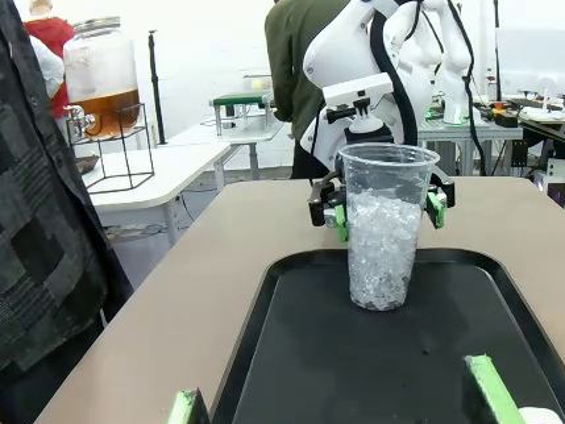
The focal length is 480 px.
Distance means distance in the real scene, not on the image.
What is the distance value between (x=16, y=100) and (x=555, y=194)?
2.637 meters

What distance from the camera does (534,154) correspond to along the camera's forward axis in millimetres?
2600

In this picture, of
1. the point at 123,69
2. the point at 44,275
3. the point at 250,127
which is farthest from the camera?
the point at 250,127

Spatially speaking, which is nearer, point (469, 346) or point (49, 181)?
point (469, 346)

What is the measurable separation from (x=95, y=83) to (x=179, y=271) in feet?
1.802

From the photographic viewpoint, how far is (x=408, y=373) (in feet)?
1.164

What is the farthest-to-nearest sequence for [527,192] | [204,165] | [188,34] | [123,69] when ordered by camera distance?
[188,34] > [204,165] > [123,69] > [527,192]

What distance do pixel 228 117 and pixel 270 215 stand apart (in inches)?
79.10

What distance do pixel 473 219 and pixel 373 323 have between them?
307mm

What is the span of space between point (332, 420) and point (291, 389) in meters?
0.049

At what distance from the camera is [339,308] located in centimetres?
46.0

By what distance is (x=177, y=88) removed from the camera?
3538 mm

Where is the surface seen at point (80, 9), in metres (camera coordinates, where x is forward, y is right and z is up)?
(3.460, -1.672, 1.666)

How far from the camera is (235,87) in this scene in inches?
136.61

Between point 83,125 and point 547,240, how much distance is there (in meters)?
0.877

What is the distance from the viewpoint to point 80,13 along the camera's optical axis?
3.473m

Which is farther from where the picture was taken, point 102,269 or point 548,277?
point 102,269

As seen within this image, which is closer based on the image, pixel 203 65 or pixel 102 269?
pixel 102 269

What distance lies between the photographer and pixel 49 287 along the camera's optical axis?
0.464 m

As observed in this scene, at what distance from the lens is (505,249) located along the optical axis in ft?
1.810

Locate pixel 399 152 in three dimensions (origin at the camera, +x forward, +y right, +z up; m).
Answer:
(0.436, 0.109, 0.057)

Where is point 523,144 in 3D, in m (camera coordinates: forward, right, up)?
(2.260, 1.250, 0.368)

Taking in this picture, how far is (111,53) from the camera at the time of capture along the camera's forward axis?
92.8cm
